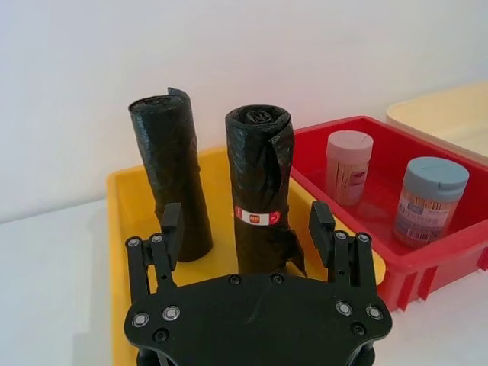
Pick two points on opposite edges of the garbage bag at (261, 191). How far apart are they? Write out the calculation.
Real size ≈ 4.5 cm
Edges: (231, 194), (288, 189)
Size in pixels = sqrt((288 - 231)^2 + (194 - 189)^2) = 57 px
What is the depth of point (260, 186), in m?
0.219
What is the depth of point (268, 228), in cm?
24.2
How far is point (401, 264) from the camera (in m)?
0.217
